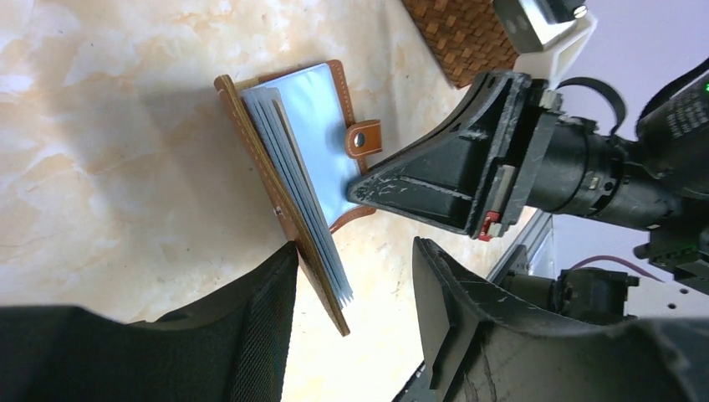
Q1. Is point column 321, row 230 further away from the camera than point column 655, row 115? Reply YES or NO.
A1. NO

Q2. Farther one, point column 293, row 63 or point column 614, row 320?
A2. Point column 614, row 320, it's more distant.

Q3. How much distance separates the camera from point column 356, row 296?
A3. Looks like 268mm.

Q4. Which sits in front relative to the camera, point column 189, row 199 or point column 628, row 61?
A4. Point column 189, row 199 is closer.

